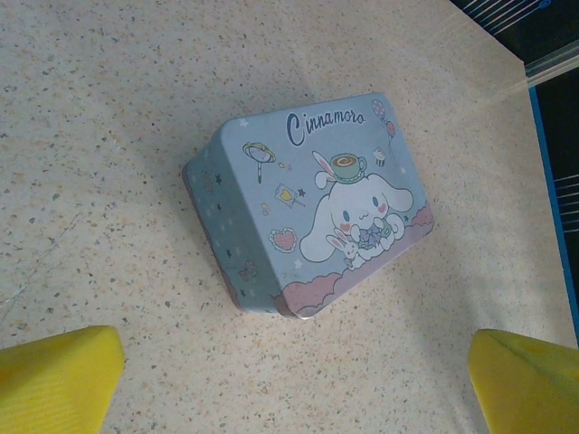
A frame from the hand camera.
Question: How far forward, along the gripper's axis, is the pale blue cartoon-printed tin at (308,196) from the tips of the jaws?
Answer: 0.144 metres forward.

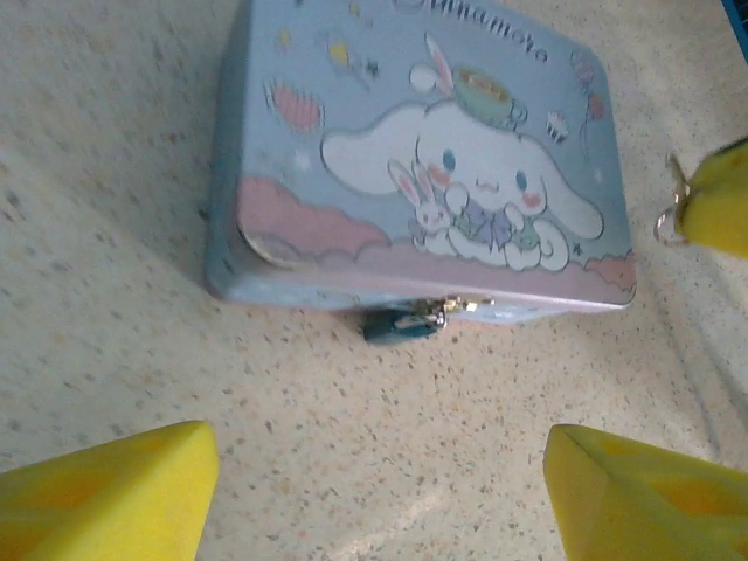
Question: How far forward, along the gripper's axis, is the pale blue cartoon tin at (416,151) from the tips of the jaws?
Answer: 0.089 metres forward.

